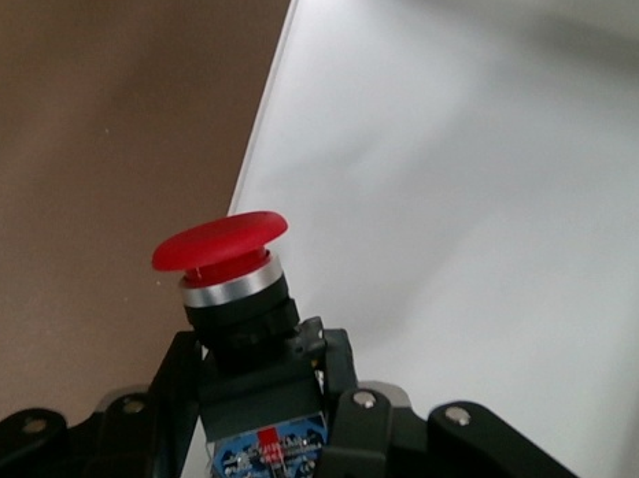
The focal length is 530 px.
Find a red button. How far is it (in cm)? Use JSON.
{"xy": [220, 251], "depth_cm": 14.0}
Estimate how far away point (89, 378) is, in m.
0.37
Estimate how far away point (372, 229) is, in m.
0.23
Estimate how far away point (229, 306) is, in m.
0.14
